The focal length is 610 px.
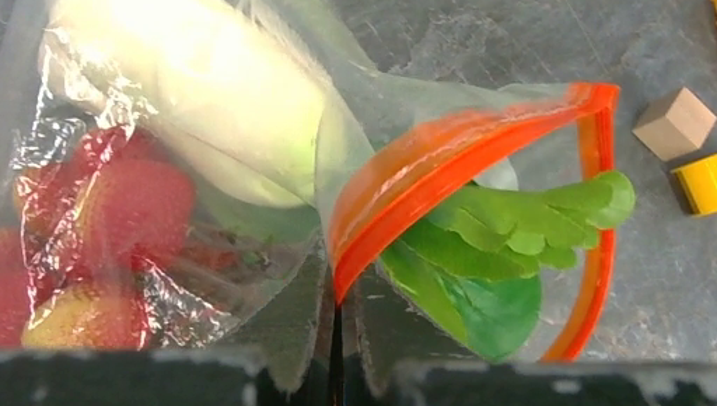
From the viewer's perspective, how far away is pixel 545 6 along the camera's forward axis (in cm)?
39.5

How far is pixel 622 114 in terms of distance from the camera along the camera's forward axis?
0.394 metres

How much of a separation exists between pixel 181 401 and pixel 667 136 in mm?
402

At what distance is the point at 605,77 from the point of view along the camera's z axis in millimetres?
397

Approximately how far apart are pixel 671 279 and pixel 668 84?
135 mm

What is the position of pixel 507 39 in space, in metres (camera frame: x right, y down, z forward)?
(0.094, -0.104, 0.380)

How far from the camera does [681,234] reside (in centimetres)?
38.6

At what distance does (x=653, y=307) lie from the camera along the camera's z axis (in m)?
0.367

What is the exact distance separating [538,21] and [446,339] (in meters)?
0.350

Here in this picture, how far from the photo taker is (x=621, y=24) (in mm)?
413

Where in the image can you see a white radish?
(186, 97)

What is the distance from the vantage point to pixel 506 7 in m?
0.385

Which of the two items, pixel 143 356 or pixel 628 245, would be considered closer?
pixel 143 356

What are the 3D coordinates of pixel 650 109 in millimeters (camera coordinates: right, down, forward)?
(191, -61, 394)

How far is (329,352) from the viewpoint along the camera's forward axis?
8.0cm

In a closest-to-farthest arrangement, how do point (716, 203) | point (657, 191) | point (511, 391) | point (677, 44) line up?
point (511, 391)
point (716, 203)
point (657, 191)
point (677, 44)

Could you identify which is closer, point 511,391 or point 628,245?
point 511,391

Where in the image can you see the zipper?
(460, 146)

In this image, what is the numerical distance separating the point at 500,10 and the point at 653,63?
119 millimetres
